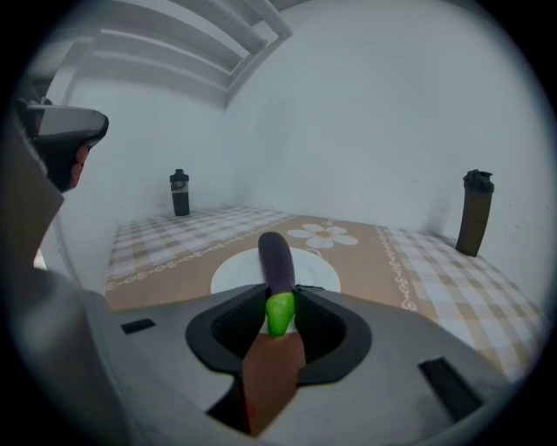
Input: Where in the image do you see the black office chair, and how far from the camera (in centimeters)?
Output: I don't see any black office chair in this image.
